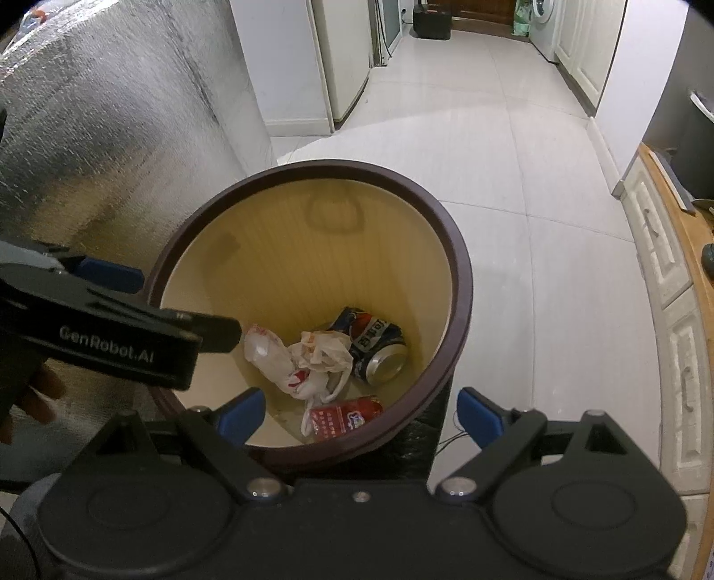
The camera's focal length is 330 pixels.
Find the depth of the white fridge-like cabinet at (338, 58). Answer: Somewhere near 92.0 centimetres.
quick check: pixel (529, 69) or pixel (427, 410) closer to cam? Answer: That's pixel (427, 410).
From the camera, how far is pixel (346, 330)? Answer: I'd say 43.1 centimetres.
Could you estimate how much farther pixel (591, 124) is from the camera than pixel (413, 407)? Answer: Around 83.3 centimetres deeper.
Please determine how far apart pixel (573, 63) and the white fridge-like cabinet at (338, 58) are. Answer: Roughly 129.0 centimetres in a straight line.
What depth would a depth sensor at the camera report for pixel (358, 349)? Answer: About 43.9 centimetres.
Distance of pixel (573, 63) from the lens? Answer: Depth: 112.4 centimetres.
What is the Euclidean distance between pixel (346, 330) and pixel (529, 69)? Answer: Roughly 194.4 centimetres in a straight line.
